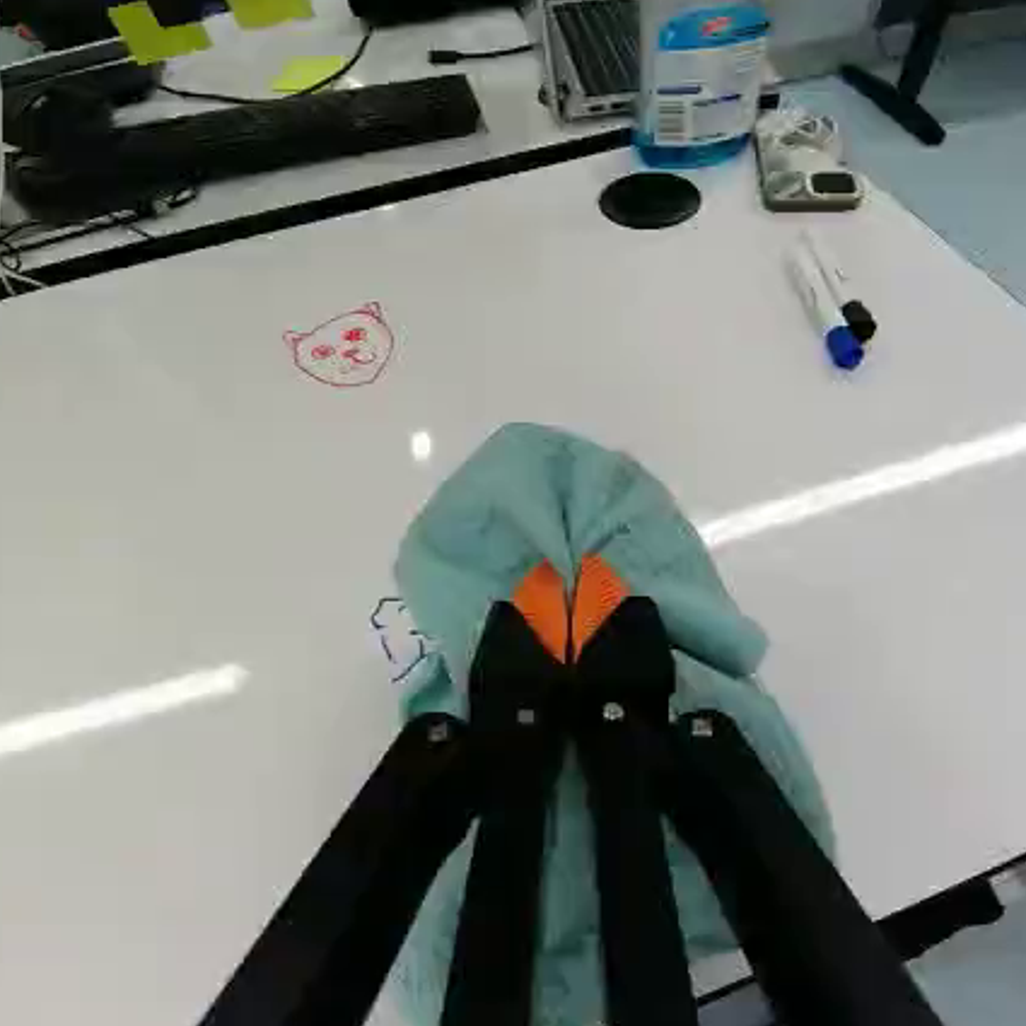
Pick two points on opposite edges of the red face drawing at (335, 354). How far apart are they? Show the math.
True span ≈ 7.2 cm
Edge pixels: (298, 368), (391, 335)
Apparent span = √((391 - 298)² + (368 - 335)²) = 99 px
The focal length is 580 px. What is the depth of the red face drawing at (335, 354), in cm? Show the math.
Depth = focal length · true span / apparent span = 580 · 7.2 / 99 = 42.2 cm
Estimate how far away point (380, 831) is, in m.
0.103
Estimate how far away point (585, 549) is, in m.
0.176
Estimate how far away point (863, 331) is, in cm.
39.0
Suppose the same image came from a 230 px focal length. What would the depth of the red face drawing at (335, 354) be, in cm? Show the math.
Depth = focal length · true span / apparent span = 230 · 7.2 / 99 = 16.7 cm
